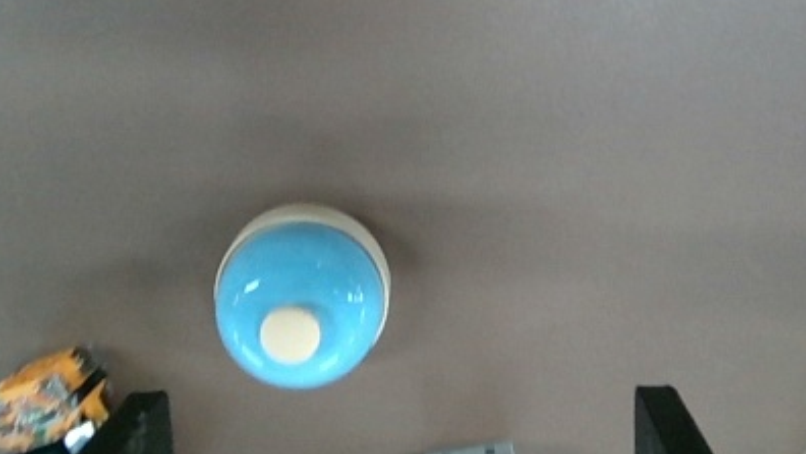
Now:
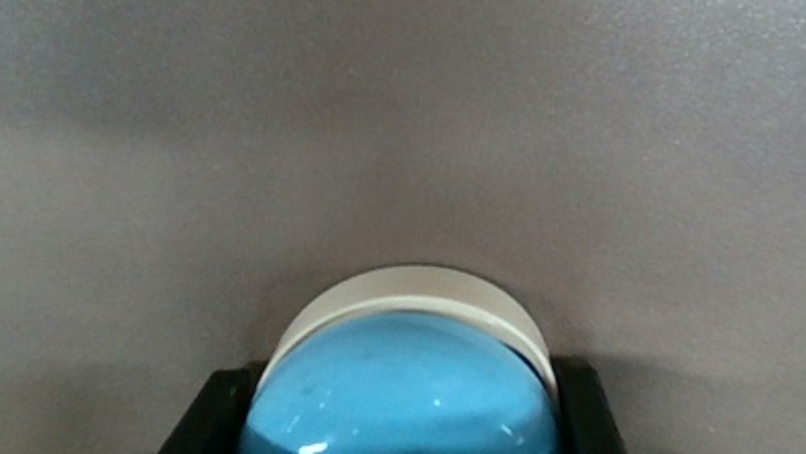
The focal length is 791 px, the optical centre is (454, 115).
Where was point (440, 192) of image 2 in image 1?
[336, 158]
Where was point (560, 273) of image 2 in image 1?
[400, 199]
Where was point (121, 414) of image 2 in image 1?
[170, 283]
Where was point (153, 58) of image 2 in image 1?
[183, 93]
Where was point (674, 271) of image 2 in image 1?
[459, 196]
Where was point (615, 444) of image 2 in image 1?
on the gripper
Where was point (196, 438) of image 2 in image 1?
on the gripper
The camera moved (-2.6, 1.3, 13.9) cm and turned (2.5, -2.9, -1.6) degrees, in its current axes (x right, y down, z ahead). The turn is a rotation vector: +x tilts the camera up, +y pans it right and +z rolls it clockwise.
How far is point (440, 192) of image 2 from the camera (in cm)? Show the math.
In image 1: (336, 158)
Lens distortion: small
Corrected for the turn = (336, 158) rotated by (-2.5, 2.9, 1.6) degrees = (375, 190)
Shift in x = 375 - 440 = -65 px
Pixels from centre = 375 - 454 = -79 px
Depth = (focal length * move right - pixels from centre * move ahead) / shift = (791 * (-2.6) - (-79) * 13.9) / (-65) = (-2056.6 - (-1098.1)) / (-65) = -958.5 / (-65) = 14.7 cm
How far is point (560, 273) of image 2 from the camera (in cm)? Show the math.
In image 1: (400, 199)
Lens distortion: small
Corrected for the turn = (400, 199) rotated by (-2.5, 2.9, 1.6) degrees = (437, 233)
Shift in x = 437 - 560 = -123 px
Pixels from centre = 437 - 454 = -17 px
Depth = (focal length * move right - pixels from centre * move ahead) / shift = (791 * (-2.6) - (-17) * 13.9) / (-123) = (-2056.6 - (-236.3)) / (-123) = -1820.3 / (-123) = 14.8 cm
